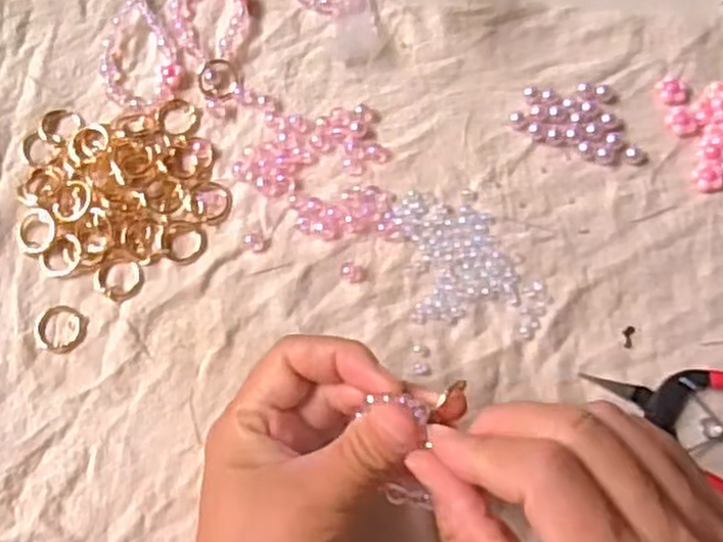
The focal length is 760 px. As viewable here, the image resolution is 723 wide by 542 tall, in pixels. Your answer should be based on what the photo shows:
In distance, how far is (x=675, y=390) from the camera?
1.273ft

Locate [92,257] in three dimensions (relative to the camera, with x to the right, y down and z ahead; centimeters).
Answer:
(-13.7, -0.8, 37.5)

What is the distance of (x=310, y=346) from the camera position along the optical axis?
0.303 metres

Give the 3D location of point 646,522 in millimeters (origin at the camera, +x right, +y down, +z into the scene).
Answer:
(82, 72, 246)

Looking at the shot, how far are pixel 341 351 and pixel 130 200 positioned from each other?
0.499 feet

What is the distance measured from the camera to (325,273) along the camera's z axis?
0.387 meters

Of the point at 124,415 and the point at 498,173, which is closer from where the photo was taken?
the point at 124,415

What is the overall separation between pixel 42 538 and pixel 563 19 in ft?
1.256

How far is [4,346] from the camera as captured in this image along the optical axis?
0.360m

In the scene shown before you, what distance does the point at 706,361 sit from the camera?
397 mm

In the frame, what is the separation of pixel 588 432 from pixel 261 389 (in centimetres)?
12.1

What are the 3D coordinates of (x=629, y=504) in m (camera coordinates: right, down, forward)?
(0.078, 0.068, 0.248)

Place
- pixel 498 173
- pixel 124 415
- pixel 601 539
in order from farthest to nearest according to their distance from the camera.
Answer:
1. pixel 498 173
2. pixel 124 415
3. pixel 601 539

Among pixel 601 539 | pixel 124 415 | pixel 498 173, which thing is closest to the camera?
pixel 601 539

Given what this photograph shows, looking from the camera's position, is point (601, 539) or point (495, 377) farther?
point (495, 377)

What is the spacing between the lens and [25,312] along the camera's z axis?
365 millimetres

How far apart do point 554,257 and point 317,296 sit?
12.2cm

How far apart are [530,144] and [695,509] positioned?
21.2 centimetres

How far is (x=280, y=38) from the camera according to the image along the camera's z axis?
41.8 cm

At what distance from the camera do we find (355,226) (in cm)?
39.4

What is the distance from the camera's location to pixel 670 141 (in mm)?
427

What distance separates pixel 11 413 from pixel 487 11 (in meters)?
0.331
